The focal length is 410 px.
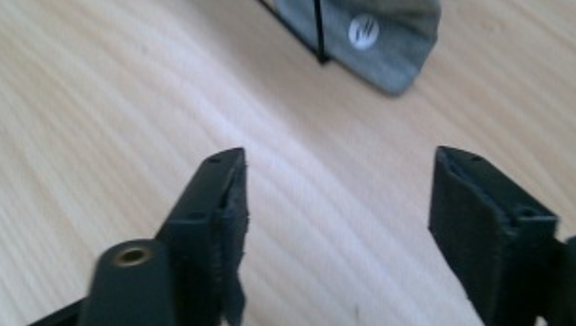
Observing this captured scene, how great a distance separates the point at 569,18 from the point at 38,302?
354 millimetres

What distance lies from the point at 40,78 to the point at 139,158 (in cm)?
6.7

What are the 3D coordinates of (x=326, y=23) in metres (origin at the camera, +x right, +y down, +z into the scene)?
(0.023, -0.080, 0.234)

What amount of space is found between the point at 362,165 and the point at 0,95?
0.573ft

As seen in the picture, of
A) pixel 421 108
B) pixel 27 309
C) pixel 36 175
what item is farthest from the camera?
pixel 421 108

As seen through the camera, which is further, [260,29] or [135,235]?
[260,29]

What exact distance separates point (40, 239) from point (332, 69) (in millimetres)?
161

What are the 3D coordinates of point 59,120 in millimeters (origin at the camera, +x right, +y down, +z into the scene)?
(-106, -20, 194)

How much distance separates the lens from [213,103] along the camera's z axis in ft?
0.68

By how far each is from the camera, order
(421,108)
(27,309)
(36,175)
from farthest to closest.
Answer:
1. (421,108)
2. (36,175)
3. (27,309)

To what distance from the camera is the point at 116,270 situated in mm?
64

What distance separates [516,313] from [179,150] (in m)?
0.16

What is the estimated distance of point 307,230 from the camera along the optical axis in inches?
7.26

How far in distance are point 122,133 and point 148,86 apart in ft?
0.10

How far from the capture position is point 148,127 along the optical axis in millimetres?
198

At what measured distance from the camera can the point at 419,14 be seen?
0.710ft

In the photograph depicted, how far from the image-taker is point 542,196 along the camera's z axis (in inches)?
8.21

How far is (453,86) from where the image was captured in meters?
0.23

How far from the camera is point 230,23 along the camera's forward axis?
23.5 cm

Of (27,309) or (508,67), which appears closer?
(27,309)

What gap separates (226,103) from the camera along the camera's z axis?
0.21m

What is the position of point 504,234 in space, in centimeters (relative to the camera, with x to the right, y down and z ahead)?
(3.7, 1.2, 6.9)

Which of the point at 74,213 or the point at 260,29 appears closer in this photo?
the point at 74,213
